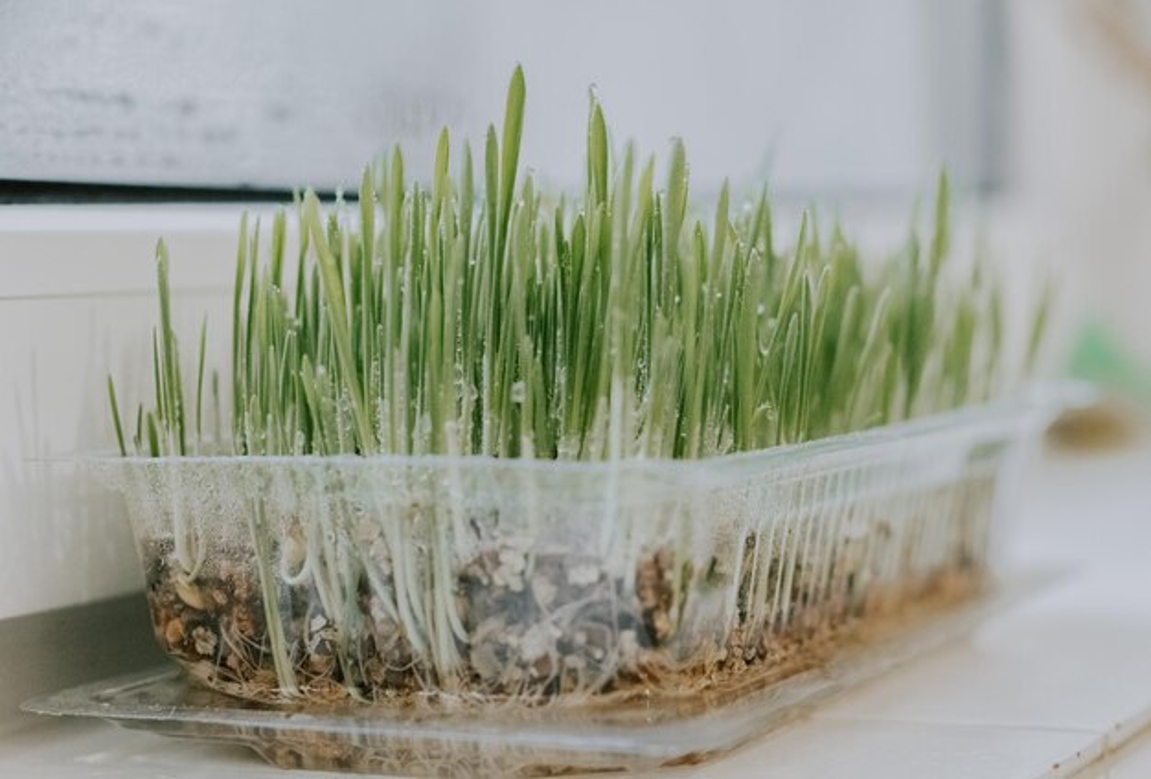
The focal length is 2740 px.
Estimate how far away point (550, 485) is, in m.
0.453
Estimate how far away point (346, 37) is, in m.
0.645
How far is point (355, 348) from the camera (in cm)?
48.1
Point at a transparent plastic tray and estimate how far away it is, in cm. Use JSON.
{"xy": [563, 581], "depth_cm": 45.8}
